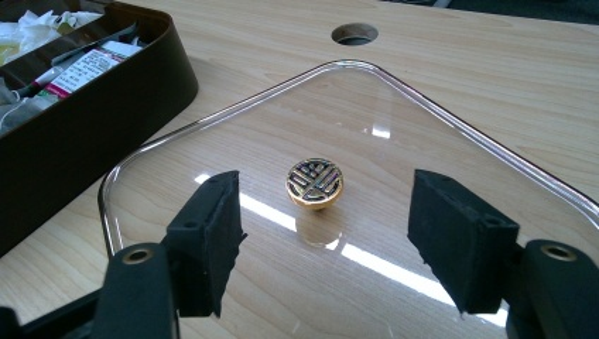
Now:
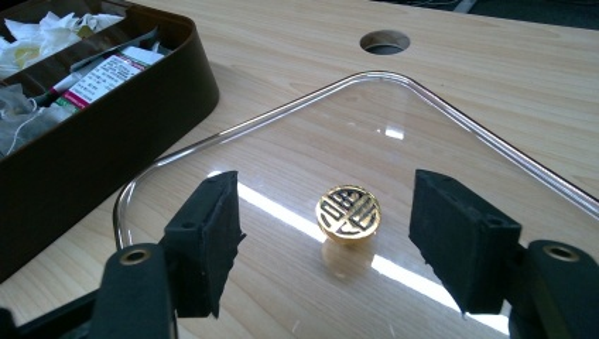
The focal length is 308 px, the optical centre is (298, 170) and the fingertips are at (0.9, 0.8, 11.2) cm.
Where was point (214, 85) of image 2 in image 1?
[192, 76]
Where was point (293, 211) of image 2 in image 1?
[267, 187]
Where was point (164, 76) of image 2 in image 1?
[143, 67]
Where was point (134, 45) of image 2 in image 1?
[114, 40]
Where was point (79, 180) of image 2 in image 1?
[64, 165]
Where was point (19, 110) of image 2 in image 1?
[2, 102]
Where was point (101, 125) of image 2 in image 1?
[82, 112]
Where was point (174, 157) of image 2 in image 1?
[155, 144]
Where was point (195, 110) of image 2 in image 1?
[175, 100]
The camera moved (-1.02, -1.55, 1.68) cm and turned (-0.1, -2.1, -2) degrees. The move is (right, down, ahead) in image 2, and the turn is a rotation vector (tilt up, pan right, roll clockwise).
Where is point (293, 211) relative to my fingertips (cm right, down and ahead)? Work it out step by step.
In image 1: (267, 187)
Lens distortion: small
With the camera's turn undone = (267, 187) rotated by (0.1, 2.1, 2) degrees = (278, 186)
Shift in y = 186 - 211 = -25 px
Pixels from centre = 186 - 170 = 16 px
Depth = (focal length * move down - pixels from centre * move ahead) / shift = (308 * (-1.55) - 16 * 1.68) / (-25) = (-477.4 - 26.88) / (-25) = -504.28 / (-25) = 20.2 cm
Right of the camera = (x - centre x) * depth / focal length = (293 - 298) * 20.2 / 308 = -0.3 cm
Down from the camera = (y - centre y) * depth / focal length = (211 - 170) * 20.2 / 308 = 2.7 cm
Offset = (right, down, depth) - fingertips = (-0.3, 2.7, 20.2) - (0.9, 0.8, 11.2) = (-1.2, 1.9, 9.0) cm
Between the fingers? no
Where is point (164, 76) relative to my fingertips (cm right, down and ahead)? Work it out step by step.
In image 1: (143, 67)
Lens distortion: small
With the camera's turn undone = (143, 67) rotated by (0.1, 2.1, 2) degrees = (160, 63)
Shift in y = 63 - 76 = -13 px
Pixels from centre = 63 - 170 = -107 px
Depth = (focal length * move down - pixels from centre * move ahead) / shift = (308 * (-1.55) - (-107) * 1.68) / (-13) = (-477.4 - (-179.76)) / (-13) = -297.64 / (-13) = 22.9 cm
Right of the camera = (x - centre x) * depth / focal length = (164 - 298) * 22.9 / 308 = -10.0 cm
Down from the camera = (y - centre y) * depth / focal length = (76 - 170) * 22.9 / 308 = -7.0 cm
Offset = (right, down, depth) - fingertips = (-10.0, -7.0, 22.9) - (0.9, 0.8, 11.2) = (-10.9, -7.8, 11.7) cm
Between the fingers? no
